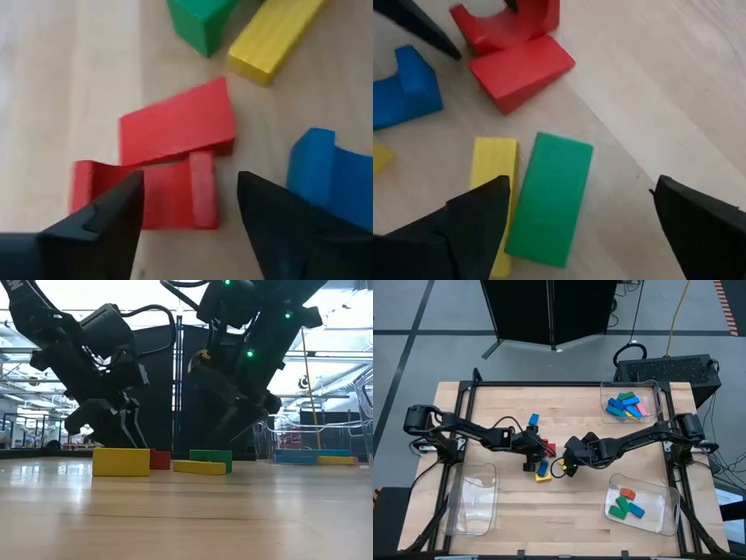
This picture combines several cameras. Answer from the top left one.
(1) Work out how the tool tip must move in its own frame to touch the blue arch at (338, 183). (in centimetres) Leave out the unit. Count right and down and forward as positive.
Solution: [+5.8, -0.6, -0.8]
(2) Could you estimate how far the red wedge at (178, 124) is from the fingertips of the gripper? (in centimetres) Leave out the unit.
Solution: 2.9
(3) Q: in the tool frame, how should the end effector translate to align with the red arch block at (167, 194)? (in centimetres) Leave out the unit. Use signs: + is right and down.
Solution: [-1.1, +0.5]
